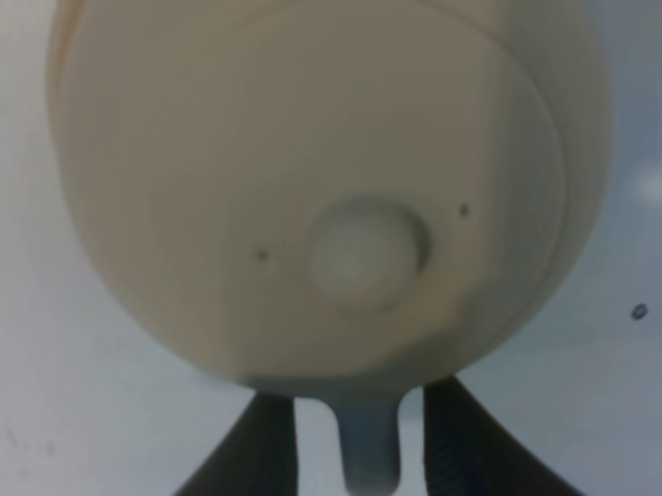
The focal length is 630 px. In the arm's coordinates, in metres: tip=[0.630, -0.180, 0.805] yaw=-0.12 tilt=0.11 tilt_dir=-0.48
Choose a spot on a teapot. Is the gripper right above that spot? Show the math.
Teapot: at (310, 155)
Where the gripper would land: (315, 272)
Gap right in the image ~ -0.008 m
Gap up in the image ~ 0.052 m
Image right, in the arm's axes = (cos(yaw), sin(yaw)) = (cos(-0.12), sin(-0.12)) = (0.993, -0.120)
Image up, in the arm's axes = (-sin(yaw), cos(yaw)) = (0.120, 0.993)
Move = gap right * image right + gap up * image up = -0.008 * (0.993, -0.120) + 0.052 * (0.120, 0.993) = (-0.002, 0.053) m
Target = tip + move = (0.630, -0.180) + (-0.002, 0.053) = (0.628, -0.127) m
Distance to move = sqrt((-0.002)**2 + 0.053**2) = 0.053 m
Lined up (within 0.02 m)? 0.053 >= 0.02, so no
